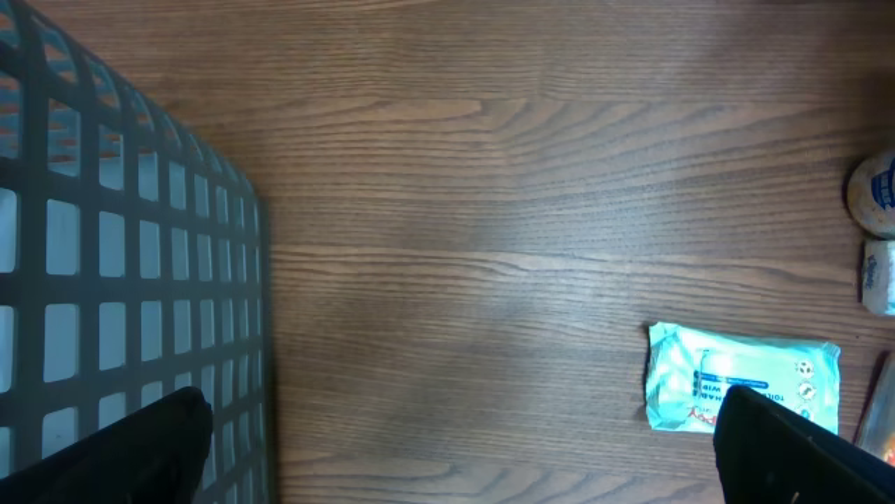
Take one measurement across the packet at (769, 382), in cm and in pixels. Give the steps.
Physical size ≈ 12.6 cm
Edge pixels: (648, 375), (838, 386)
Apparent size = √((838 - 648)² + (386 - 375)²) = 190 px
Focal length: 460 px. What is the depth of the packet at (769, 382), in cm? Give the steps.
Depth = focal length · physical size / apparent size = 460 · 12.6 / 190 = 30.5 cm
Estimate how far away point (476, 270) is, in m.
0.354
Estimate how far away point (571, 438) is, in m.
0.338
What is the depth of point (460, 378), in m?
0.349
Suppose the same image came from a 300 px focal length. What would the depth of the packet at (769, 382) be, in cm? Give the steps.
Depth = focal length · physical size / apparent size = 300 · 12.6 / 190 = 19.9 cm
